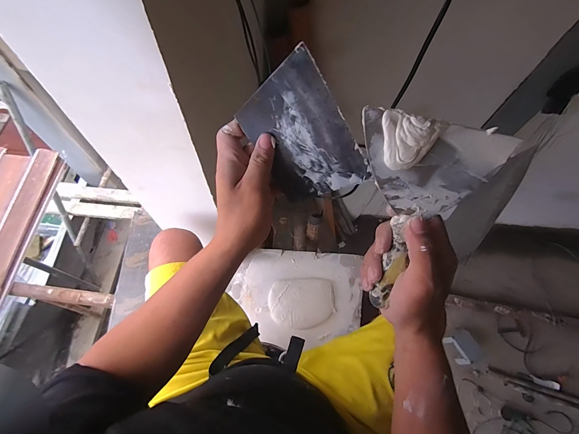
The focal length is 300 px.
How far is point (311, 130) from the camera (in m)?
0.319
